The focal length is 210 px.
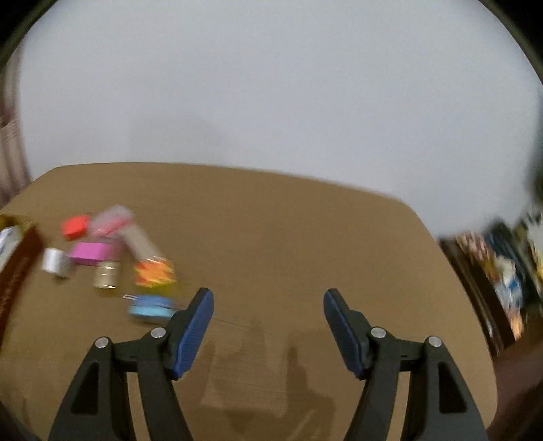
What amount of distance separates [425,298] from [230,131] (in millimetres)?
457

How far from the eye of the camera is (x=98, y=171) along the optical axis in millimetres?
373

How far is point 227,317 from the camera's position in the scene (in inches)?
6.99

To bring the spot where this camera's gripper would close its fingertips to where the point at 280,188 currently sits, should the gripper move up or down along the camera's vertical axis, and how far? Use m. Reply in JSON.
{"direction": "up", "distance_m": 0.104}

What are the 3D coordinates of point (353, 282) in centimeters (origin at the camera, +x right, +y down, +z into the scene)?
(9.7, 6.3, 22.0)

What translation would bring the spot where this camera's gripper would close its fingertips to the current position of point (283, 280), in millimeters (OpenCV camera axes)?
(14, 20, 88)

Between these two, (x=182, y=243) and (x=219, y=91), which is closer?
(x=182, y=243)

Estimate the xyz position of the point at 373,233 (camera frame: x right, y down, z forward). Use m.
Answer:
(0.157, 0.009, 0.289)

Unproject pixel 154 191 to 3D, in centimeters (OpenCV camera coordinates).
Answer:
(-20.3, -6.4, 32.5)

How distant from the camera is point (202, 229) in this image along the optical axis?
0.263 metres

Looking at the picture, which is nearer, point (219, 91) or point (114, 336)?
point (114, 336)

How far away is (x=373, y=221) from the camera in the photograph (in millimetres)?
313

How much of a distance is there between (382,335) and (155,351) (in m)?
0.092

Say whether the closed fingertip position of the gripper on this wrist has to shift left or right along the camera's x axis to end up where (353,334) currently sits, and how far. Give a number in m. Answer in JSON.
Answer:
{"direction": "right", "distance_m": 0.034}

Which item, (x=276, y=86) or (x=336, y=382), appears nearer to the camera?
(x=336, y=382)

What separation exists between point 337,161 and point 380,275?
0.294m

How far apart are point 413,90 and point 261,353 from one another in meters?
0.547

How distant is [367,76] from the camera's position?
1.012ft

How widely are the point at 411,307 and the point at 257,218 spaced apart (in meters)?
0.236

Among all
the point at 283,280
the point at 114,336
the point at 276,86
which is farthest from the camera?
the point at 276,86

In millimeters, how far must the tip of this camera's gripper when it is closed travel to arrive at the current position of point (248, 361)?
79

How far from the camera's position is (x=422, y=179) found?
0.439 meters

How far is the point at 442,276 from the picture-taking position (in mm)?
229

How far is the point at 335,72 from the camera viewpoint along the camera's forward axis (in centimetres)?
31.4

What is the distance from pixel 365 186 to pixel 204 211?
37.9 cm

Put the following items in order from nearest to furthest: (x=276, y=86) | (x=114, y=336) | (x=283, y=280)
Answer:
(x=114, y=336) < (x=283, y=280) < (x=276, y=86)

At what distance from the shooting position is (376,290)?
0.213m
